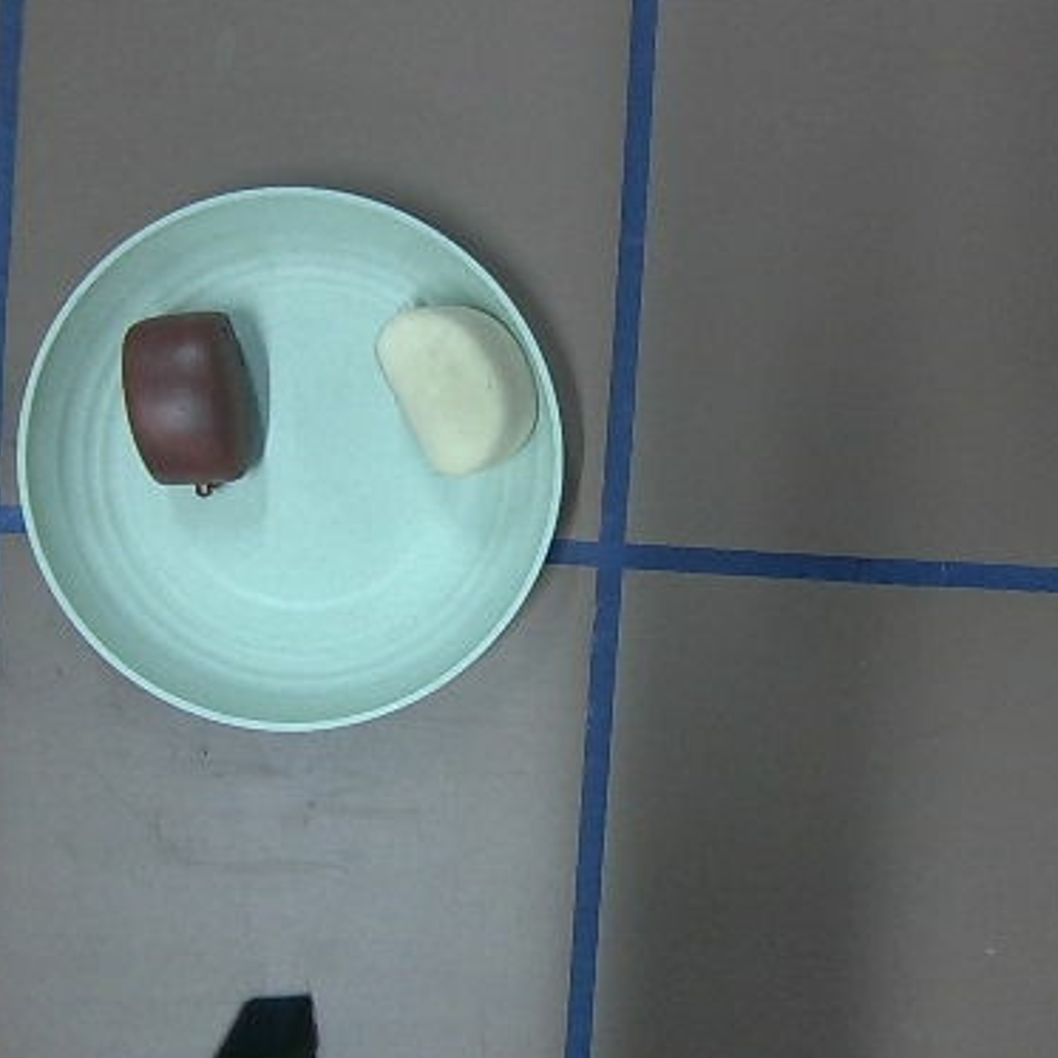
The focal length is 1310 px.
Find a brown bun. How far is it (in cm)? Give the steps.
Location: (194, 395)
Endpoints: (173, 313), (209, 493)
Size in the image = √((209 − 173)² + (493 − 313)²) = 184 px
Physical size ≈ 6.7 cm
Depth = focal length × physical size / size in the image = 1310 × 6.7 / 184 = 47.7 cm
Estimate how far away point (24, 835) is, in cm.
51.3
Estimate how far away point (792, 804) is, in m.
0.52
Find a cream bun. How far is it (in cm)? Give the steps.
Location: (458, 390)
Endpoints: (427, 304), (501, 463)
Size in the image = √((501 − 427)² + (463 − 304)²) = 175 px
Physical size ≈ 6.3 cm
Depth = focal length × physical size / size in the image = 1310 × 6.3 / 175 = 47.2 cm
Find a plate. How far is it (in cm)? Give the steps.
Location: (290, 619)
Endpoints: (18, 459), (563, 459)
Size in the image = 563 − 18 = 545 px
Physical size ≈ 20.1 cm
Depth = focal length × physical size / size in the image = 1310 × 20.1 / 545 = 48.3 cm
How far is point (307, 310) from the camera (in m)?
0.51
